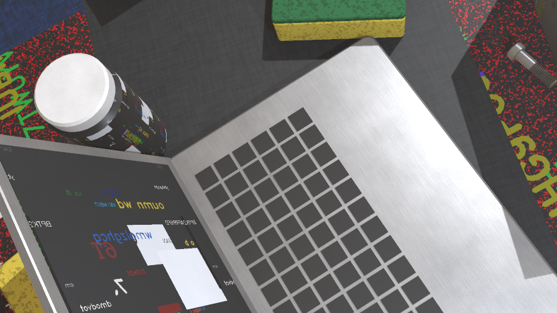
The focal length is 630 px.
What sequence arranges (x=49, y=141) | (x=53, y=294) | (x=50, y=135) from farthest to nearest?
1. (x=50, y=135)
2. (x=49, y=141)
3. (x=53, y=294)

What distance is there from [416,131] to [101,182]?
0.256 metres

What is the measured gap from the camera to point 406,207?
505 mm

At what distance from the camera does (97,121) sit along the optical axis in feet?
1.494

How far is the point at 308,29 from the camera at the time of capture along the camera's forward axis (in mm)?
556

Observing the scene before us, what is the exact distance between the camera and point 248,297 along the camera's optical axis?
1.652 ft

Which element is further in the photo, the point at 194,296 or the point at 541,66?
the point at 541,66

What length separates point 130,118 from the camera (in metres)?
0.486

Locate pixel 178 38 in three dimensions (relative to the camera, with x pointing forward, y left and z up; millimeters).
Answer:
(600, 95, 113)

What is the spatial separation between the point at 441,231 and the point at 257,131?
17.5cm

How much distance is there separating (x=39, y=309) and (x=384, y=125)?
1.043ft

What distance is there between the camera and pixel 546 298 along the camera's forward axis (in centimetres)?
46.8

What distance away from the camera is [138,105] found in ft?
1.642

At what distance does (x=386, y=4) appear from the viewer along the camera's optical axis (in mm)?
531

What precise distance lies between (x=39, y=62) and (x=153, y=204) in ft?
0.768

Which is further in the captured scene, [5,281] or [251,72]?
[251,72]

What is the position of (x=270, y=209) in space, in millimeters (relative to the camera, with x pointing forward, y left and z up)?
(521, 7, -44)
